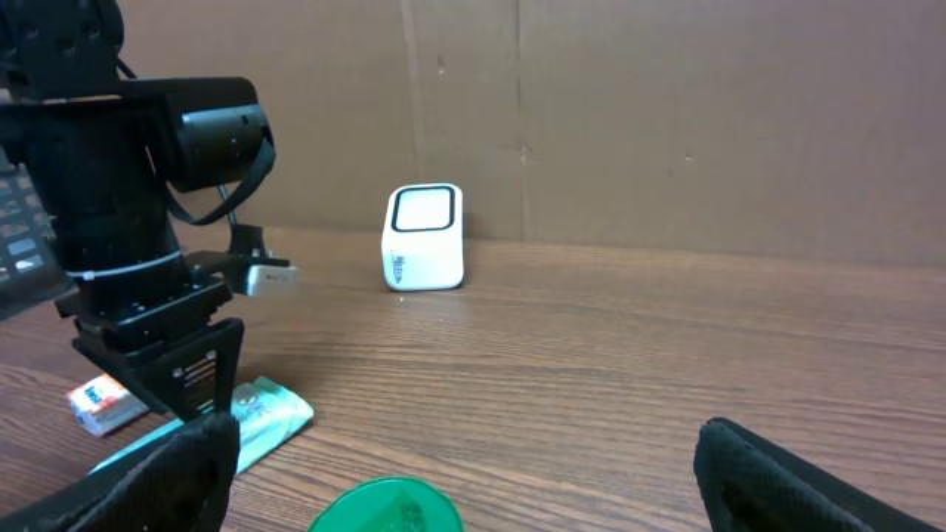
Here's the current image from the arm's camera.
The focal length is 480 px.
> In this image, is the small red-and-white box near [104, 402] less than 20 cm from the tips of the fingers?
no
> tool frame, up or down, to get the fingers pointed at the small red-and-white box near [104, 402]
down
